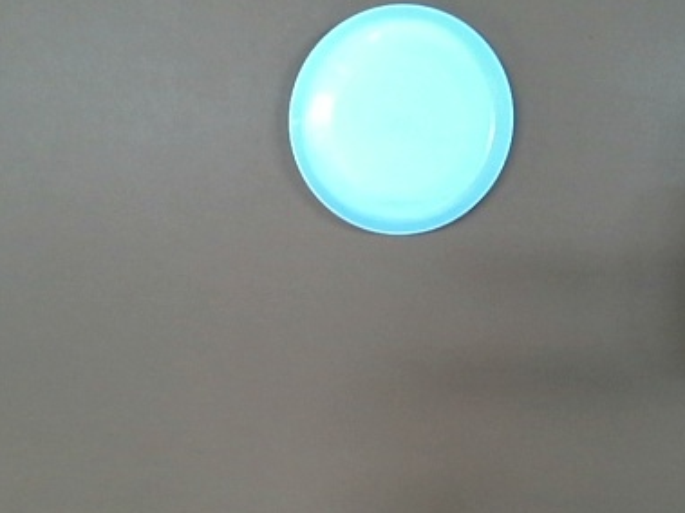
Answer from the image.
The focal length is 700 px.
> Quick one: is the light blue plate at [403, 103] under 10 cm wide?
no
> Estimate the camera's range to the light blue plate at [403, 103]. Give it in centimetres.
It's roughly 58.7 cm from the lens.
